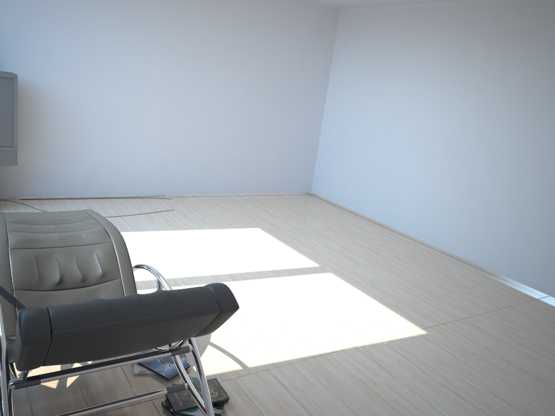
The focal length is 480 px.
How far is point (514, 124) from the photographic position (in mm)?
5132

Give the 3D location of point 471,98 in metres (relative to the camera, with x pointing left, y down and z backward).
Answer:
(-2.24, -1.26, -5.54)

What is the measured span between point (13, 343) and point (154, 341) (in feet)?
2.11

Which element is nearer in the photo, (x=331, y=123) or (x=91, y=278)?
(x=91, y=278)

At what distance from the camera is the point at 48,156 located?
5.67 m

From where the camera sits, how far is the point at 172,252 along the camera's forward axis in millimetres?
4709

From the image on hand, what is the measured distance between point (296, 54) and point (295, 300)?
171 inches

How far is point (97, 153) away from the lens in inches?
235

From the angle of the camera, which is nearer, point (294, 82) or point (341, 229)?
point (341, 229)

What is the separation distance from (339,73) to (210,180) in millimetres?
2578

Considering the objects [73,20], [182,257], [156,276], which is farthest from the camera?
[73,20]

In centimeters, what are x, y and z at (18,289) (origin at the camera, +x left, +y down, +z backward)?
(135, 42, -249)

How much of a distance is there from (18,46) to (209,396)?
15.5ft

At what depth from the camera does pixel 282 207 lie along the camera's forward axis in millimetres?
6992

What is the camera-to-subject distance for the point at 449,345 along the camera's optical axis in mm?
3661

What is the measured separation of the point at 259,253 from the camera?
5021 mm

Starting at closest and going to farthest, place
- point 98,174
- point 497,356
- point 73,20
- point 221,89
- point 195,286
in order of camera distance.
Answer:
point 497,356, point 195,286, point 73,20, point 98,174, point 221,89

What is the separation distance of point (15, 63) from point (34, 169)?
1192mm

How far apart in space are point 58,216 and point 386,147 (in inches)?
182

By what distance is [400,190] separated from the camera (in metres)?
6.45

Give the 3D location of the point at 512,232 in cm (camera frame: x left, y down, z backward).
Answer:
(-254, 26, -518)

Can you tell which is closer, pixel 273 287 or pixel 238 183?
pixel 273 287

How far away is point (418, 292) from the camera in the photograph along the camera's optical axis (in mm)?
4597
